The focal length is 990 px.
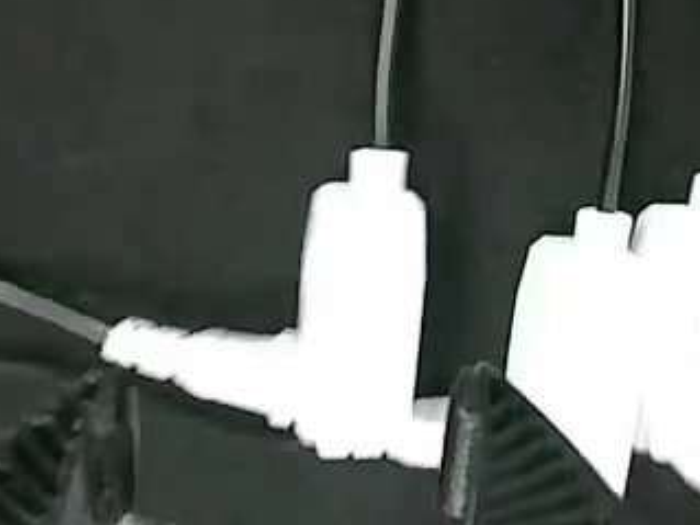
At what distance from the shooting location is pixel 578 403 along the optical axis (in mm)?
212

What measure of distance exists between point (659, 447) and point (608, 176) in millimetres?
57

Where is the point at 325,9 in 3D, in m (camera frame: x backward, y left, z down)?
(-0.197, 0.005, -0.050)

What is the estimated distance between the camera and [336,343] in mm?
200

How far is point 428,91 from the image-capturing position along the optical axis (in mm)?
205

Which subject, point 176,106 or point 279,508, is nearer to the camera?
point 176,106

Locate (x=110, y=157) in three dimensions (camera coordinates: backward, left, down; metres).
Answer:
(-0.199, 0.049, -0.022)

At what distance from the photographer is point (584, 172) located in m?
0.216

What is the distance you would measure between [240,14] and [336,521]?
0.373ft

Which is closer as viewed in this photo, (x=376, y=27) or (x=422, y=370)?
(x=376, y=27)

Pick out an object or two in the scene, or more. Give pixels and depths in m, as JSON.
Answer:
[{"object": "white plug", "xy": [196, 354], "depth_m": 0.208}]

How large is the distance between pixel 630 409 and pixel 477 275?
1.62 inches

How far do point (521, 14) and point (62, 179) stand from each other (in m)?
0.097

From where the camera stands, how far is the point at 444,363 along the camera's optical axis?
0.729ft

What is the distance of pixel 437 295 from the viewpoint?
0.218 meters

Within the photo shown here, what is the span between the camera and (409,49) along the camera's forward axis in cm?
20.3

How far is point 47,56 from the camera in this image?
192 mm
